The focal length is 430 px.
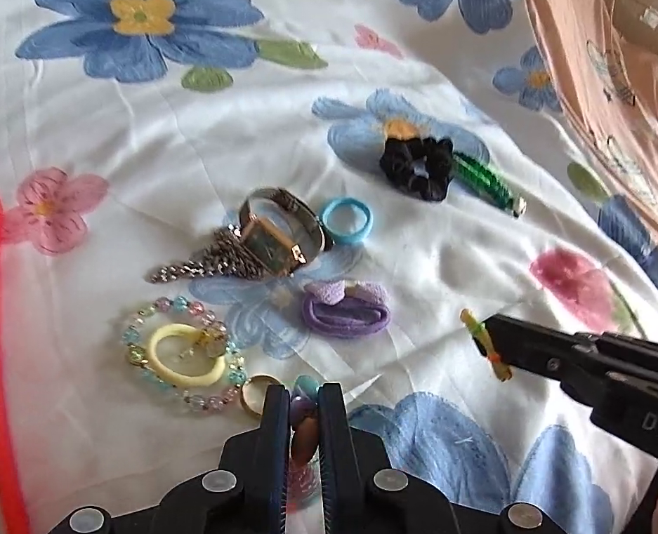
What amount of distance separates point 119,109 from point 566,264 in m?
0.401

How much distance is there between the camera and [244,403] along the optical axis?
0.195 meters

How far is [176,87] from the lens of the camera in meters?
0.347

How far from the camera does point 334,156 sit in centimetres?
33.1

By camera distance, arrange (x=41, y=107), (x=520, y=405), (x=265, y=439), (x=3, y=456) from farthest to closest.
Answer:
(x=41, y=107), (x=520, y=405), (x=3, y=456), (x=265, y=439)

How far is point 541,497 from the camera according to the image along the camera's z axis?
0.190 metres

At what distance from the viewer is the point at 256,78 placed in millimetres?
396

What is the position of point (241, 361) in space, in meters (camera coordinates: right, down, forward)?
(-0.044, 0.047, 0.211)

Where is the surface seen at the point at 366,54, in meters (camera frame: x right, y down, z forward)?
(0.051, -0.276, 0.513)

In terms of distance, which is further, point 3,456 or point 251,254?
point 251,254

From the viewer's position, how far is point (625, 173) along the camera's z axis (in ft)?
2.135

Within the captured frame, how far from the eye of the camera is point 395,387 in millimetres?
216

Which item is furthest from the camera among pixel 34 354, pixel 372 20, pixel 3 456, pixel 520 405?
pixel 372 20

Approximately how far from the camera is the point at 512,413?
0.222 meters

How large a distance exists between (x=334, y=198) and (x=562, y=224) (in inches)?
9.17

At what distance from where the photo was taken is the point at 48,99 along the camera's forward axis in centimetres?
29.8

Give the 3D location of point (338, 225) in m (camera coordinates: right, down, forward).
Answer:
(0.007, -0.028, 0.297)

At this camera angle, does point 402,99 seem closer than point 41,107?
No

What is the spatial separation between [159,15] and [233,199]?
1.025 ft

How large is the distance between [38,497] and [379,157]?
33.5cm

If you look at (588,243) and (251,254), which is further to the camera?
(588,243)

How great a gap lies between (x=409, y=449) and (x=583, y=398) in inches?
3.50

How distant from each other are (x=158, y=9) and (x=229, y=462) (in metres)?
0.509
